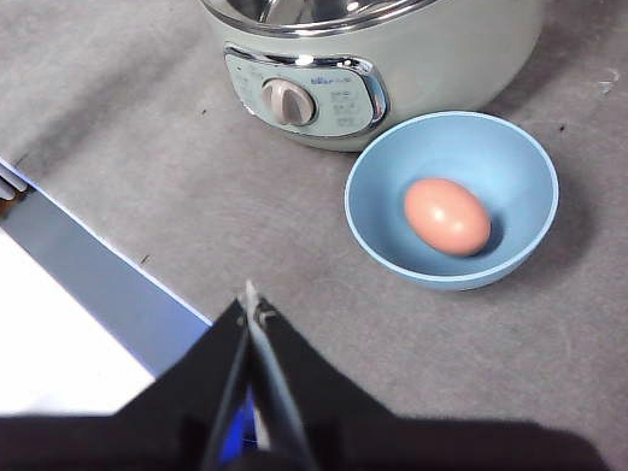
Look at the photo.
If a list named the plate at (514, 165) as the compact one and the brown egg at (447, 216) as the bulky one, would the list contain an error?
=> Yes
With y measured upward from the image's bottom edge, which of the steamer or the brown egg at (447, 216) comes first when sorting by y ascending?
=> The brown egg
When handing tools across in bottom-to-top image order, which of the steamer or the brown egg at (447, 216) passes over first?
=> The brown egg
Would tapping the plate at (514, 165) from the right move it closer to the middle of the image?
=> Yes
